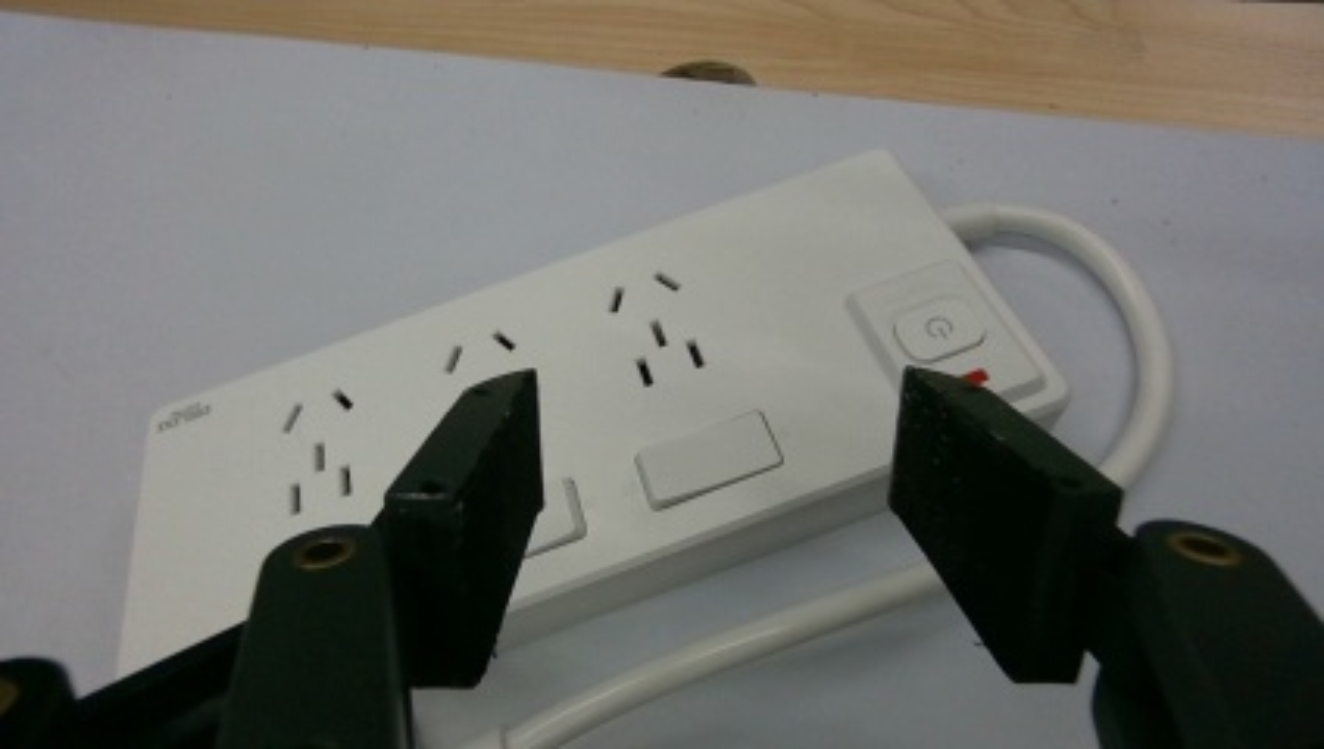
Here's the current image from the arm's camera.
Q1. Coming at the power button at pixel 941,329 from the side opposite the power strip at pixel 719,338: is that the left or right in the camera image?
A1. Right

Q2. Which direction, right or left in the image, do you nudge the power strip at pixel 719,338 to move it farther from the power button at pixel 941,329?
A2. Left

